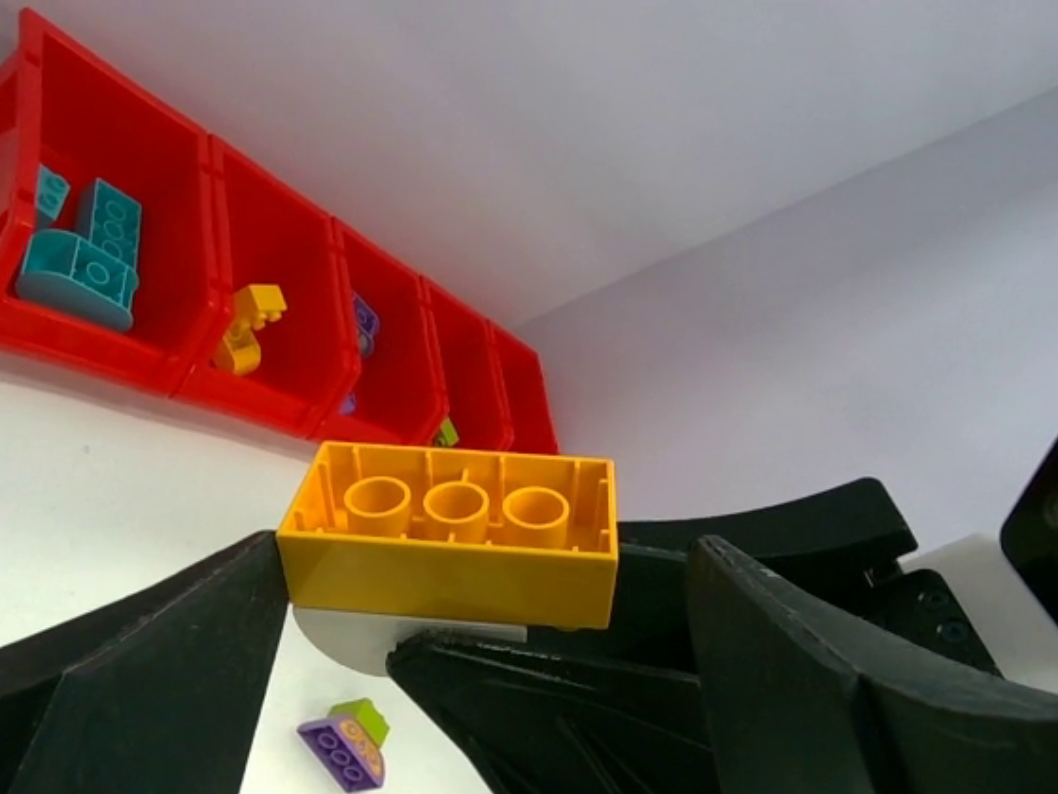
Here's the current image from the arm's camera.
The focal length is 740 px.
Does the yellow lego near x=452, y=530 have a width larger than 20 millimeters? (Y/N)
Y
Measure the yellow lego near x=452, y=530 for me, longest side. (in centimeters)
Somewhere around 6.3 centimeters.
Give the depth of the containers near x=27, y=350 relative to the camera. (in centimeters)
That's 38.1 centimeters.
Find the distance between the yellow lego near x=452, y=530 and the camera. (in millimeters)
Close to 134 millimeters.
